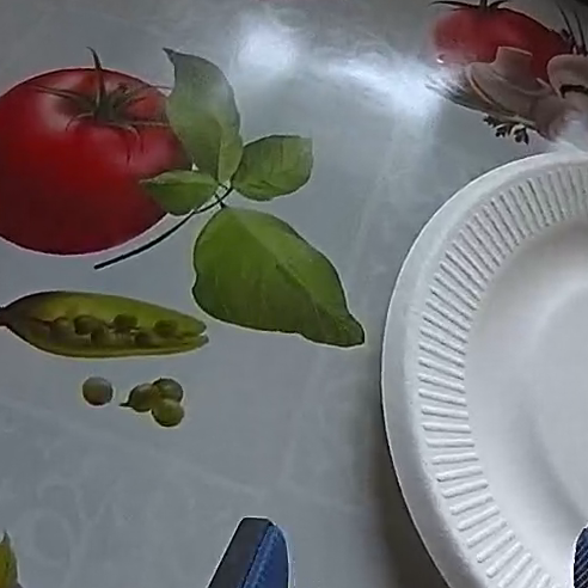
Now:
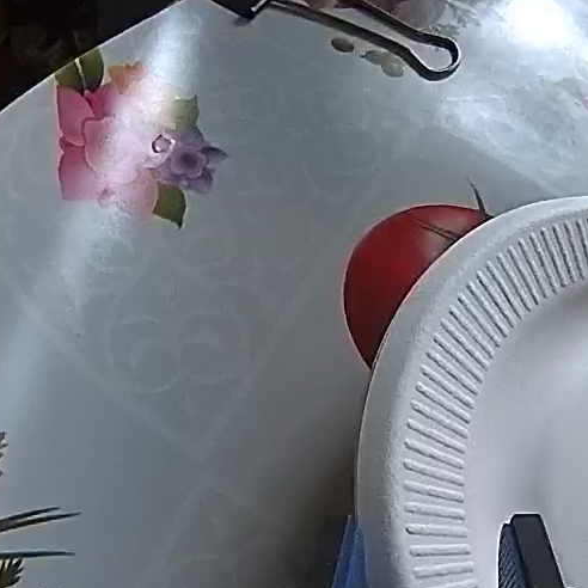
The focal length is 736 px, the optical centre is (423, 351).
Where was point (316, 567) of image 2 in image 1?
on the gripper
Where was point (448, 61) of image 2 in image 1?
out of view
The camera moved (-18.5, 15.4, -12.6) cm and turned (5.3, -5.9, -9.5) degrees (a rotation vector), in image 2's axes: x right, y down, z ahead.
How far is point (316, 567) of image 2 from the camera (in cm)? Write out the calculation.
Same point in image 1: it moves with the camera, so can't triangulate
Estimated depth: about 10.7 cm
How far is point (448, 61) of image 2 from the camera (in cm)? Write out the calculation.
Same point in image 1: out of view, so can't triangulate
Estimated depth: about 23.9 cm
